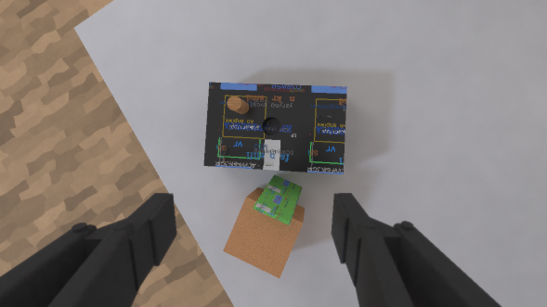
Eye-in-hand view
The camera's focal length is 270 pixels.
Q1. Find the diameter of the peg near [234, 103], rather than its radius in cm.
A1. 1.7 centimeters.

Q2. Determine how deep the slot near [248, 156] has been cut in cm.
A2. 0.5 centimeters.

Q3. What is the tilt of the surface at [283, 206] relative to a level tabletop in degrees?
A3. 74 degrees.

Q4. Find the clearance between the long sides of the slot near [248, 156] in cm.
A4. 2.1 centimeters.

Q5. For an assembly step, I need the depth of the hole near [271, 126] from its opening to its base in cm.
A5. 2.3 centimeters.

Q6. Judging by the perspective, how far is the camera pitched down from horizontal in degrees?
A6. 82 degrees.

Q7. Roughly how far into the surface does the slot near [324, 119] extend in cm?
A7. 0.4 centimeters.

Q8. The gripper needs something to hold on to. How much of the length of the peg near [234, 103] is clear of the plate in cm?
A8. 3.9 centimeters.

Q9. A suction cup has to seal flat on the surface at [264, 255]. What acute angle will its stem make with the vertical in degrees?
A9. 0 degrees.

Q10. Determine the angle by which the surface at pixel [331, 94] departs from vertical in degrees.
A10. 90 degrees.

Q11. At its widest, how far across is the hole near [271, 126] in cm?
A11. 2.5 centimeters.

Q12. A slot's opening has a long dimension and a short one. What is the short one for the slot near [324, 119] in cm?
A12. 0.9 centimeters.

